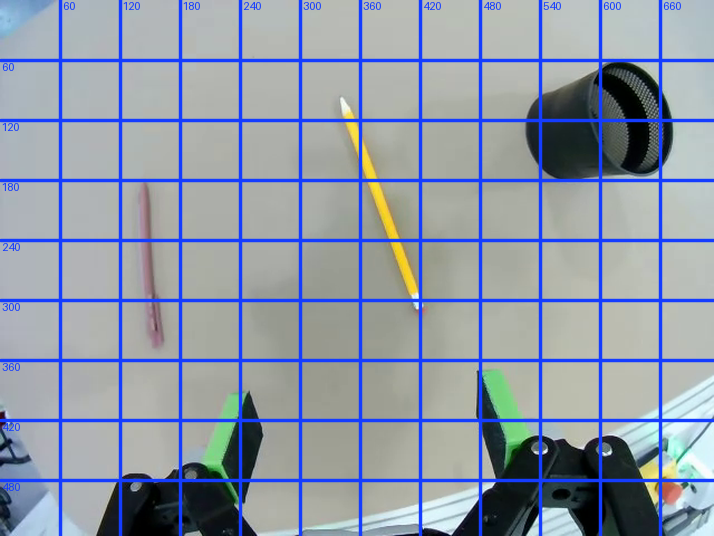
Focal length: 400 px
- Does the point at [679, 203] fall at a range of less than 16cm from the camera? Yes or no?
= no
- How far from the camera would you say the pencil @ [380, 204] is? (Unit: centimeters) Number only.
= 31.3
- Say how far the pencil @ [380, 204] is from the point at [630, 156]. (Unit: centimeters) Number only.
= 20.9
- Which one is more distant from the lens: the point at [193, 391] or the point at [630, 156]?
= point at [193, 391]
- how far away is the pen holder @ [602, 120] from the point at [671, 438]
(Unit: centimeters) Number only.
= 59.6
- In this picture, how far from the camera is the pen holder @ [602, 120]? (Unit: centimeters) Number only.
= 27.8
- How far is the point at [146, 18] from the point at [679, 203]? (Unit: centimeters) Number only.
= 55.7
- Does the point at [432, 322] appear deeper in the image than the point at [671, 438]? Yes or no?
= no
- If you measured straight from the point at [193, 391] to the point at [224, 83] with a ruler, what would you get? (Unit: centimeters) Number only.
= 26.9
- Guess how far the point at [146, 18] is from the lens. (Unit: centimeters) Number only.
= 27.8
